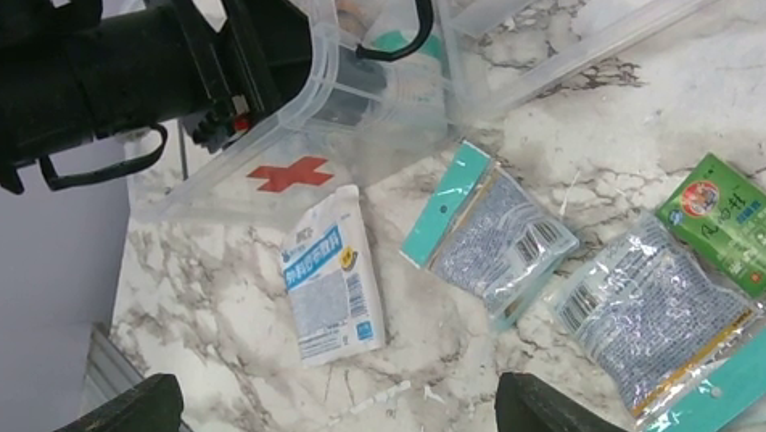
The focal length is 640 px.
Query: Estimate the straight-line distance from the gripper tips to the black handle near <372, 54>.
Result: Approximately 21.4 cm.
Query: In 3D, how far are the fingertips from the white bottle near <412, 110>?
Result: Approximately 24.5 cm.
Query: How far must I push the gripper forward so the fingertips line up with the red cross near <304, 173>?
Result: Approximately 24.6 cm.
Query: How far is the red cross near <304, 173> displaced sideways from the gripper fingers?
Result: 2.9 cm to the left.
